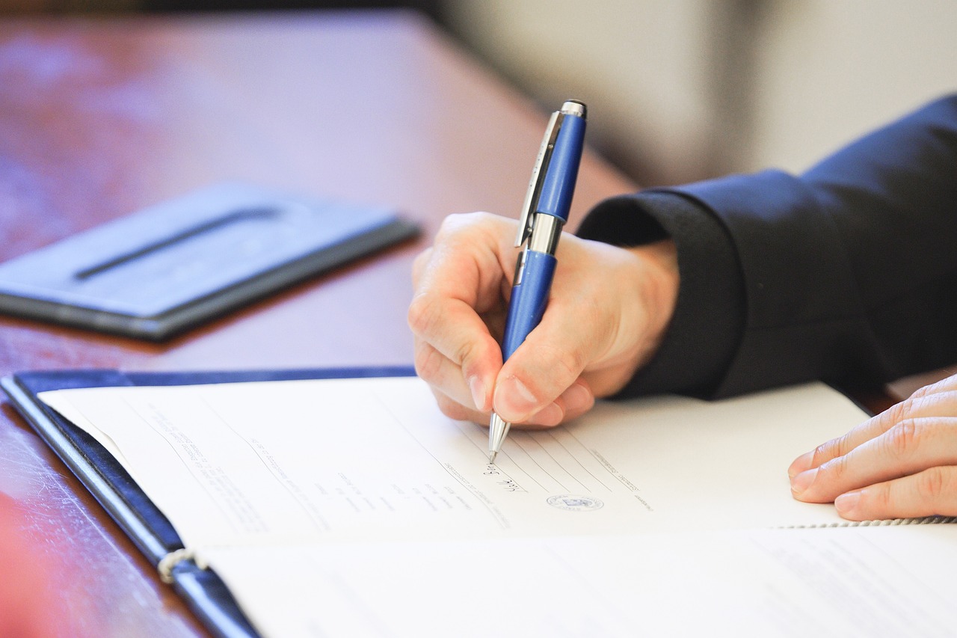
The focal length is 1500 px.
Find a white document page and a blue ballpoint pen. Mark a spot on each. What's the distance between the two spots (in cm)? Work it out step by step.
White document page: pixel (443, 464), depth ≈ 50.9 cm
Blue ballpoint pen: pixel (540, 235), depth ≈ 52.7 cm
Gap across the image ≈ 8.5 cm
Depth gap = 52.7 - 50.9 = 1.8 cm
Total distance = sqrt(gap across the image^2 + depth gap^2) = sqrt(8.5^2 + 1.8^2) = 8.7 cm
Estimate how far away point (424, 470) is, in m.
0.503
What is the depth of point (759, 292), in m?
0.570
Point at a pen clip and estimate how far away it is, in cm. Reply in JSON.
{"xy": [538, 177], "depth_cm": 53.6}
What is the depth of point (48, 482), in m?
0.491
